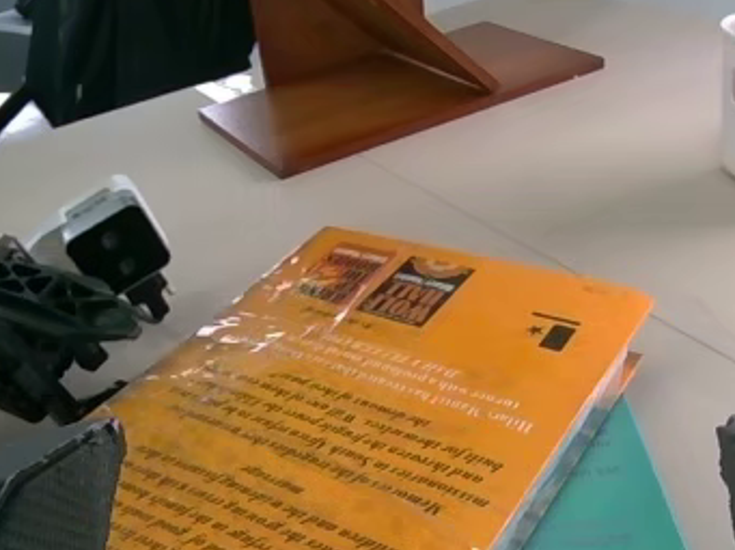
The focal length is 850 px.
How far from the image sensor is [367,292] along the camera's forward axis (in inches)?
13.99

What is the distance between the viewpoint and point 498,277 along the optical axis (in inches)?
13.68

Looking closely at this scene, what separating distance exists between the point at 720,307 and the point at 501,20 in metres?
0.503

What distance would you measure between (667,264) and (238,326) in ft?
0.740

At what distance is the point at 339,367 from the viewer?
315 millimetres

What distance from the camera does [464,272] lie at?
0.355 m

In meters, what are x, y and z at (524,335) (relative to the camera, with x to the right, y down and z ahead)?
(0.057, 0.023, 0.314)

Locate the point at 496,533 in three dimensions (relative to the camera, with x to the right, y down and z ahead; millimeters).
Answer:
(37, 75, 239)

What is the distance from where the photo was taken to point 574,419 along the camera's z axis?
0.275 m

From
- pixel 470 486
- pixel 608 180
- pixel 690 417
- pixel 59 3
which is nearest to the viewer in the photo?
pixel 470 486

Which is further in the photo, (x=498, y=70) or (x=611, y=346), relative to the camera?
(x=498, y=70)

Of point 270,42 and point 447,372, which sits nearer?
point 447,372

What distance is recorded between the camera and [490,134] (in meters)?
0.610

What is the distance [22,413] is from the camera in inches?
13.98

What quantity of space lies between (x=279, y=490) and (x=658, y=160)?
0.368 m

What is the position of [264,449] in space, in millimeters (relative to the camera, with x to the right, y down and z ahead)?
(-35, 59, 283)

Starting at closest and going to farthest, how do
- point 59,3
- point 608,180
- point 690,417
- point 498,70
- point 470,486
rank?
point 470,486 → point 690,417 → point 608,180 → point 498,70 → point 59,3

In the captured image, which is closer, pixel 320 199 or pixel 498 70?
pixel 320 199

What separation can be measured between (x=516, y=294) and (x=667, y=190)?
210 millimetres

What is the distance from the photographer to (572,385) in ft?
0.947

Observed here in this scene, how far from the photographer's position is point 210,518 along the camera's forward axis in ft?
0.850

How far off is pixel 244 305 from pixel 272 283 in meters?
0.018

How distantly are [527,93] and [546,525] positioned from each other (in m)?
0.452
